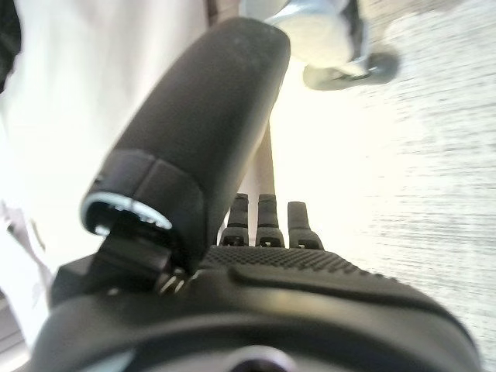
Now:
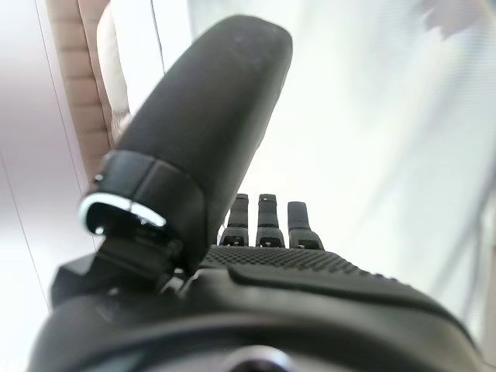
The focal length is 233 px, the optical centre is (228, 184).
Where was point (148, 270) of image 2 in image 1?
on the gripper
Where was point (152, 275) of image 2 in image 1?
on the gripper
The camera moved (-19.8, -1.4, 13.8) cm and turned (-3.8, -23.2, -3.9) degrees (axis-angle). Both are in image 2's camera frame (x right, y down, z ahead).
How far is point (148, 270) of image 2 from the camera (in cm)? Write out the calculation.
Match in image 1: it moves with the camera, so can't triangulate
Depth by eye ≈ 4.8 cm
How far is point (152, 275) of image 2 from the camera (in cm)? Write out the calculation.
Match in image 1: it moves with the camera, so can't triangulate
Depth by eye ≈ 4.8 cm
